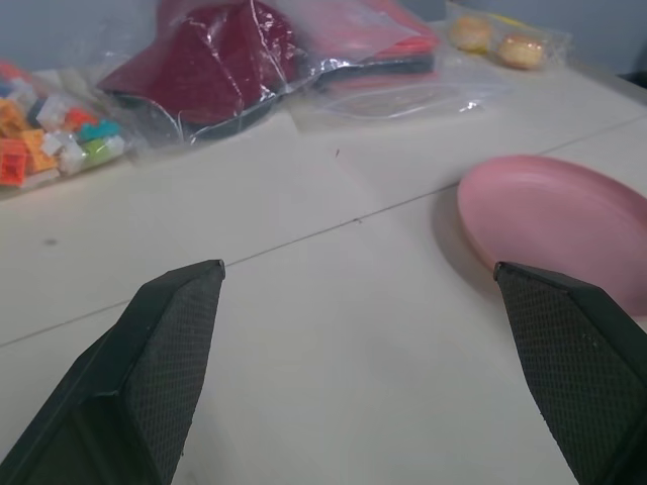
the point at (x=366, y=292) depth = 28 centimeters
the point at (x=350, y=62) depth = 46 centimeters
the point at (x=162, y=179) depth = 36 centimeters
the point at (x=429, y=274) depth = 30 centimeters
